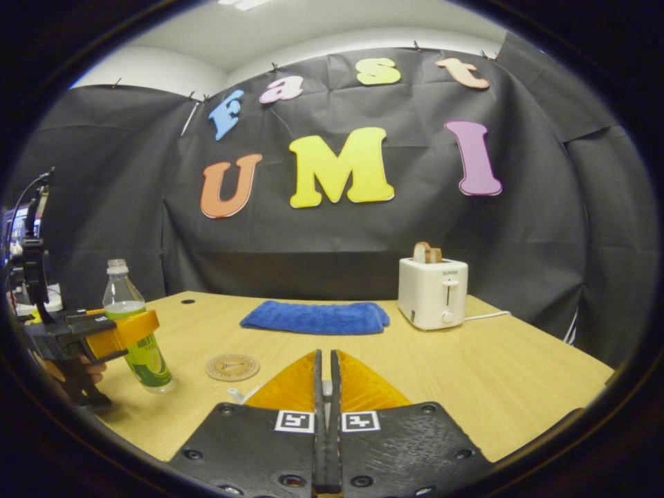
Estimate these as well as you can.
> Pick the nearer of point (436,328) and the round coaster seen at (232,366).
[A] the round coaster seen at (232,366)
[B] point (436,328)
[A] the round coaster seen at (232,366)
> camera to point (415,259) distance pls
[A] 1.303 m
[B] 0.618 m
[B] 0.618 m
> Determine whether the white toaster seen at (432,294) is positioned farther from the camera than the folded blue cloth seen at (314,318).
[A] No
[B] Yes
[A] No
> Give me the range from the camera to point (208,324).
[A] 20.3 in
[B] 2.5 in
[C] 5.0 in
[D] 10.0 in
[A] 20.3 in
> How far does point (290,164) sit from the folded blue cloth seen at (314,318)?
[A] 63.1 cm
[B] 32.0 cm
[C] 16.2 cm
[A] 63.1 cm
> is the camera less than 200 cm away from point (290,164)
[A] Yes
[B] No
[A] Yes
